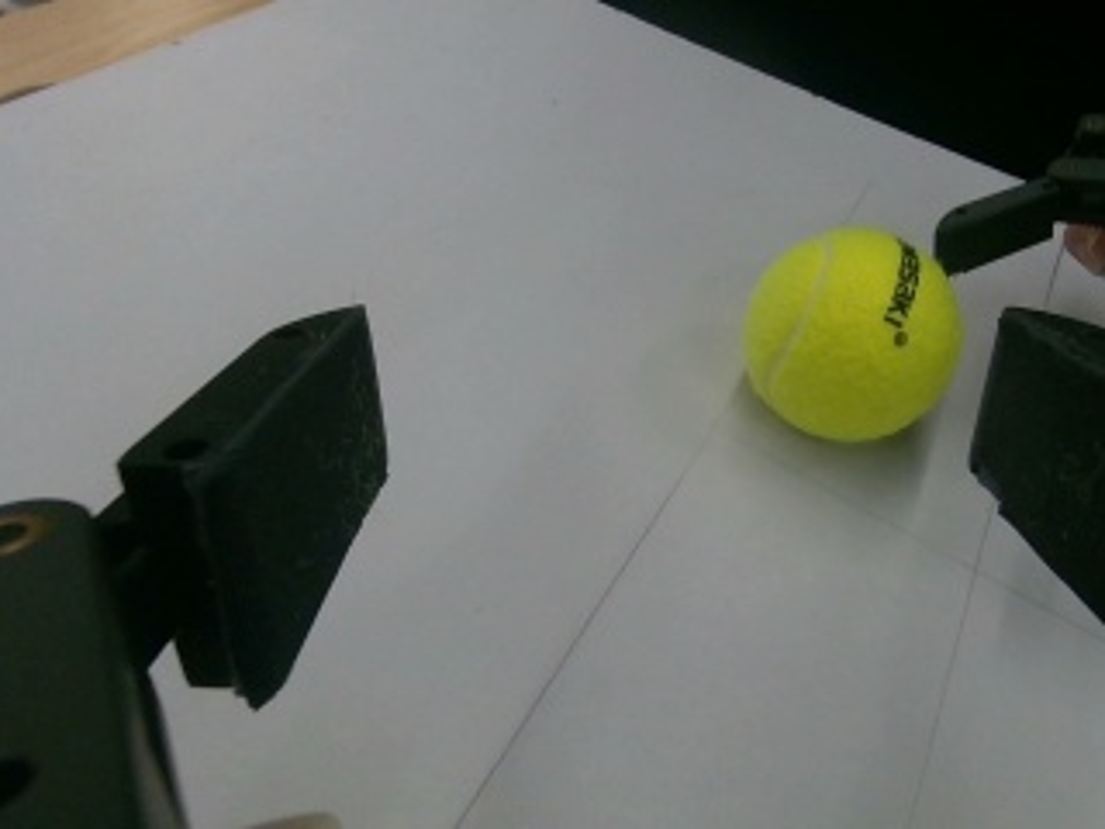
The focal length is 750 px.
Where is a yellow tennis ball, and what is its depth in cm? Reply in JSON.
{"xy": [854, 340], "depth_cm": 20.8}
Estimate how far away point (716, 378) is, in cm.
26.4
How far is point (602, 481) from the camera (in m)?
0.23
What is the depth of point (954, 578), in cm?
22.8
